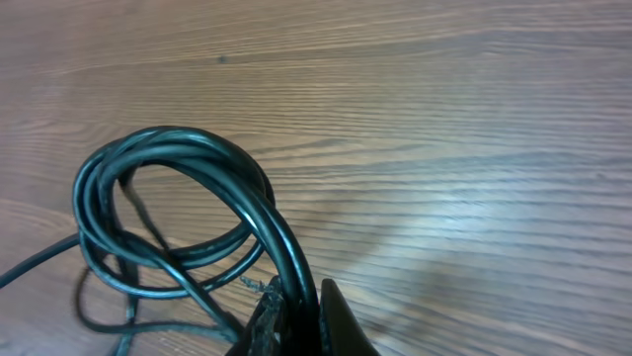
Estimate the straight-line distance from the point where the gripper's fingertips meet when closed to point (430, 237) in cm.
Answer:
17.1

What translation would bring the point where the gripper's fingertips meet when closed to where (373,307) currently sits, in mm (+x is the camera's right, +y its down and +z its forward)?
(46, 65, 149)

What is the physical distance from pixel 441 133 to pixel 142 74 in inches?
14.91

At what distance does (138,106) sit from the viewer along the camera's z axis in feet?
1.335

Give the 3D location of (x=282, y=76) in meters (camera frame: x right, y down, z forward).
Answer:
(-0.032, -0.102, 0.330)

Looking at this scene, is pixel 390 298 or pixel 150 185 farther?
pixel 150 185

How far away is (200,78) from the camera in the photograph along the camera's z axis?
0.376 metres

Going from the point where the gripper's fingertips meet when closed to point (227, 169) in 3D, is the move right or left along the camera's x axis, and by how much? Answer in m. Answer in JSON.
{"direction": "left", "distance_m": 0.025}

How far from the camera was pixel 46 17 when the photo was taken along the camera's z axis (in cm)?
56.5

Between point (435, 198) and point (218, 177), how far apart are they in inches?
7.76

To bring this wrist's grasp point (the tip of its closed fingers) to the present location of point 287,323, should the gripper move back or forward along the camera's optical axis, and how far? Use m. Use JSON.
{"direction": "back", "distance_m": 0.030}

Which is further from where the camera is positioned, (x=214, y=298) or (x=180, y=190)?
(x=180, y=190)

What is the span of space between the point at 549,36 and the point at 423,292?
8.55 inches

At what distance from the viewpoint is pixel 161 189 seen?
35.7cm

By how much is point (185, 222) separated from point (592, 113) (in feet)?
1.174

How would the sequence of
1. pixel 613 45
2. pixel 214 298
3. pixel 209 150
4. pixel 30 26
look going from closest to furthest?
1. pixel 209 150
2. pixel 613 45
3. pixel 214 298
4. pixel 30 26

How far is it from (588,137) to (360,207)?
165 millimetres

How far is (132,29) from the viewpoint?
1.491ft

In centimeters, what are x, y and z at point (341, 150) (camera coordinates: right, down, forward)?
(2.5, -2.2, 28.6)

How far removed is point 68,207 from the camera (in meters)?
0.410

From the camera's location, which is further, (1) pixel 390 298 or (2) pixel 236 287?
(2) pixel 236 287

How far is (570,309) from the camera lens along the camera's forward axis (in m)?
0.200

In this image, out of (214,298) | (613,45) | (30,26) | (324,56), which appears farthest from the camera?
(30,26)

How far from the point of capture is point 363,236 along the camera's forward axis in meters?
0.260

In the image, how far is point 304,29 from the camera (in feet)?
1.099

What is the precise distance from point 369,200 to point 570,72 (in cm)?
17.3

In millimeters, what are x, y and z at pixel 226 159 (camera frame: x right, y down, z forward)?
(-26, -5, 96)
